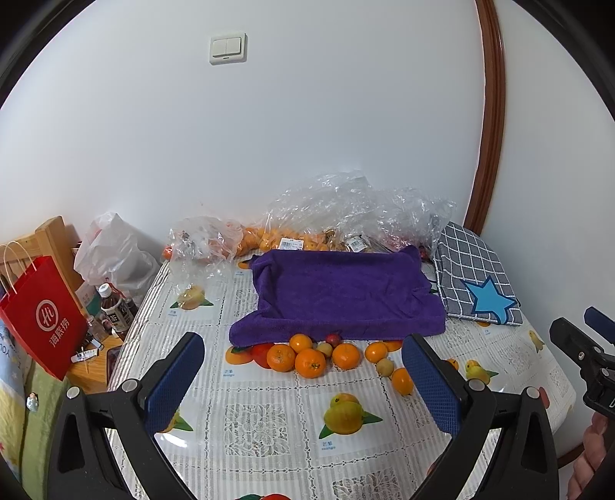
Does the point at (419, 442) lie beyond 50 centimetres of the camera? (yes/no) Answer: no
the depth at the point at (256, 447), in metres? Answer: approximately 0.219 metres
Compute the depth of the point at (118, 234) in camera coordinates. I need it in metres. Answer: approximately 0.450 metres
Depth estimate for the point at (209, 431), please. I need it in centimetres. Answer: approximately 22.9 centimetres
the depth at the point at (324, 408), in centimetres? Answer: approximately 27.3 centimetres
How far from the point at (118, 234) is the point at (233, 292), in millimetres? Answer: approximately 344 millimetres
